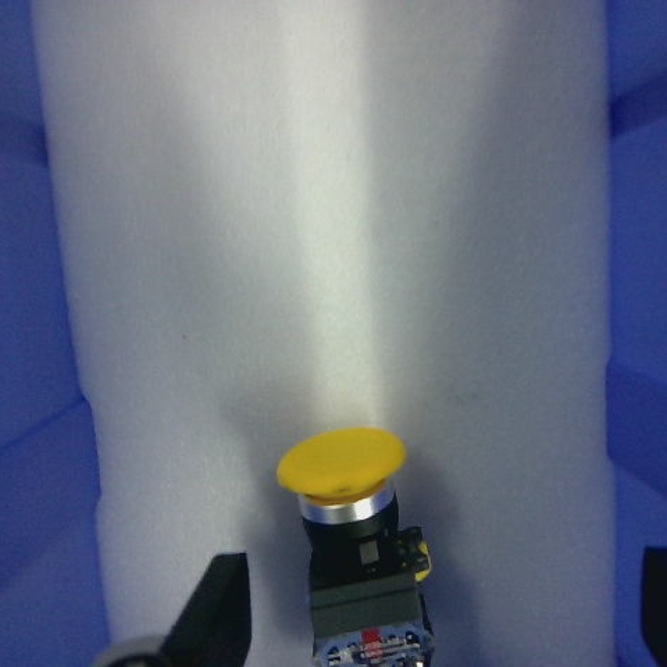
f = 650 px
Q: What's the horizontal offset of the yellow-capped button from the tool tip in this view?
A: Left by 0.029 meters
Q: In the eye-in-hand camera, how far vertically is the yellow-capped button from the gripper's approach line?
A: Up by 0.015 meters
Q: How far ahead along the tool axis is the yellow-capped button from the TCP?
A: 0.033 meters
